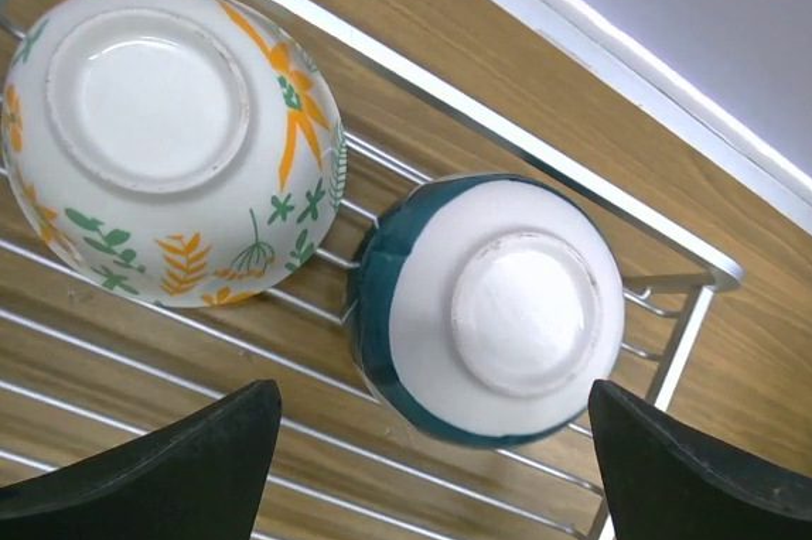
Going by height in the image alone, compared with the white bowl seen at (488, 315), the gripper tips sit lower.
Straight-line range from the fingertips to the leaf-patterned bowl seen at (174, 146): 11 cm.
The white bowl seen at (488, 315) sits 5 cm from the gripper's fingertips.
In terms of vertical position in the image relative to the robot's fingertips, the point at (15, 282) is further up.
